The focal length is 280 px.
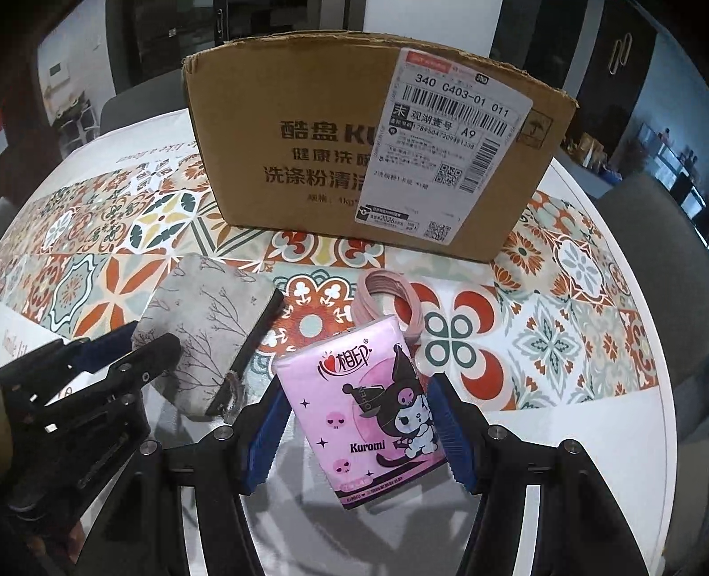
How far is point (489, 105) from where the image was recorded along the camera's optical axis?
108mm

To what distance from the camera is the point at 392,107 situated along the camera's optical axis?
0.12 metres

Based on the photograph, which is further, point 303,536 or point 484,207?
point 484,207

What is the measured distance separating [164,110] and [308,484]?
84.7 cm

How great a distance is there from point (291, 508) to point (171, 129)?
1.996 feet

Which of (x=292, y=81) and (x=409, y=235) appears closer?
(x=292, y=81)

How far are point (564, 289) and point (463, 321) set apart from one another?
127mm

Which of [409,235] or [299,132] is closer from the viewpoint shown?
[299,132]

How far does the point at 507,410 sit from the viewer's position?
0.470 feet

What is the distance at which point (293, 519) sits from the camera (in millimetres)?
103

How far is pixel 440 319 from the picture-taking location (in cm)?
17.9

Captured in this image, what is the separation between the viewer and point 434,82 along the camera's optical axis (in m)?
0.10

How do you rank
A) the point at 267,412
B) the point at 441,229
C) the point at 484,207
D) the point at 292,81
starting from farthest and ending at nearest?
the point at 441,229 > the point at 484,207 > the point at 292,81 > the point at 267,412

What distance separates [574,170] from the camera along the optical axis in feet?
4.82

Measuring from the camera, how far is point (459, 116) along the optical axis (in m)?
0.12

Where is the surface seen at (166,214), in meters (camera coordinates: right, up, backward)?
(-0.194, 0.080, -0.231)

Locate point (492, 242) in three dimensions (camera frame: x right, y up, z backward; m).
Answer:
(0.105, 0.036, -0.189)

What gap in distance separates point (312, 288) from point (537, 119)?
0.18 m

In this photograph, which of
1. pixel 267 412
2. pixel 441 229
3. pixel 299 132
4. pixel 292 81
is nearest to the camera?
pixel 267 412

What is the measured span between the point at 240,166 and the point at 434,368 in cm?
18.3

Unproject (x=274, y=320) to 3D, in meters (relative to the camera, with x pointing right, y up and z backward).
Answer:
(-0.051, -0.020, -0.171)

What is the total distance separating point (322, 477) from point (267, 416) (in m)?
0.07

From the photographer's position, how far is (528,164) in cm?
12.9
